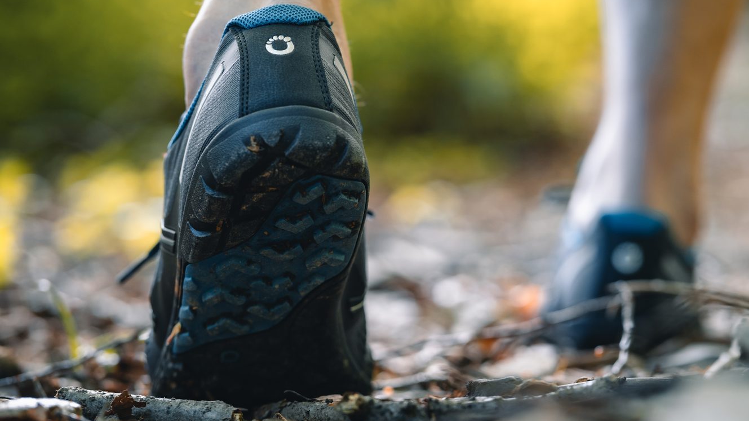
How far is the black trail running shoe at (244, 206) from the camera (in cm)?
89.0
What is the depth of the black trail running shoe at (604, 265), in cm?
112.3
